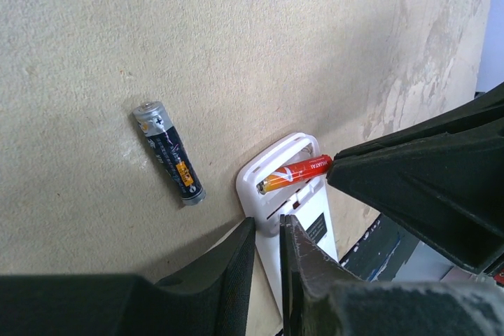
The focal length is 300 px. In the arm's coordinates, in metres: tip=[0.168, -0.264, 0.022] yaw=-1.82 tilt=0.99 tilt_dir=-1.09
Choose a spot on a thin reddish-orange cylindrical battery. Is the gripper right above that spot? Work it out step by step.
Thin reddish-orange cylindrical battery: pixel (294, 173)
Spot straight below the gripper: (248, 211)
Gap right in the picture ≈ 0.015 m
Gap up in the picture ≈ 0.021 m
Picture right, in the arm's axes = (cos(yaw), sin(yaw)) = (cos(-1.82), sin(-1.82)) = (-0.247, -0.969)
Picture up, in the arm's axes = (-sin(yaw), cos(yaw)) = (0.969, -0.247)
Move = gap right × picture right + gap up × picture up = 0.015 × (-0.247, -0.969) + 0.021 × (0.969, -0.247) = (0.017, -0.020) m
Target = tip + move = (0.168, -0.264) + (0.017, -0.020) = (0.185, -0.284) m
Length of the move = √(0.017² + (-0.020)²) = 0.026 m
Lined up (within 0.02 m)? 0.026 ≥ 0.02, so no
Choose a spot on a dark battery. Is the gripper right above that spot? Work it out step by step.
Dark battery: pixel (150, 113)
Spot straight below the gripper: (248, 211)
Gap right in the picture ≈ -0.053 m
Gap up in the picture ≈ 0.054 m
Picture right, in the arm's axes = (cos(yaw), sin(yaw)) = (cos(-1.82), sin(-1.82)) = (-0.247, -0.969)
Picture up, in the arm's axes = (-sin(yaw), cos(yaw)) = (0.969, -0.247)
Move = gap right × picture right + gap up × picture up = -0.053 × (-0.247, -0.969) + 0.054 × (0.969, -0.247) = (0.065, 0.038) m
Target = tip + move = (0.168, -0.264) + (0.065, 0.038) = (0.233, -0.226) m
Length of the move = √(0.065² + 0.038²) = 0.075 m
Lined up (within 0.02 m)? 0.075 ≥ 0.02, so no
